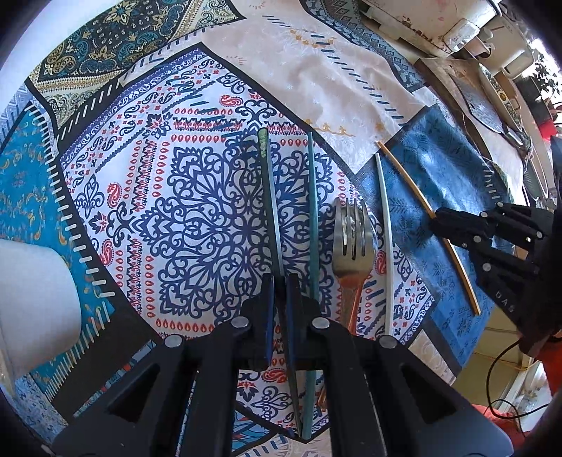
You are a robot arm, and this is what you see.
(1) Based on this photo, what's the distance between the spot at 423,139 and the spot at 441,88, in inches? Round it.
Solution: 5 inches.
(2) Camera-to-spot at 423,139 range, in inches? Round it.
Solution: 7 inches.
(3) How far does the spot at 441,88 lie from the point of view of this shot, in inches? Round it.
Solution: 8 inches.
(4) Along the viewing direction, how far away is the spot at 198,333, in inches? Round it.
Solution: 5 inches.
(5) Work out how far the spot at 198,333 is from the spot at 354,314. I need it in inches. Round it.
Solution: 4 inches.
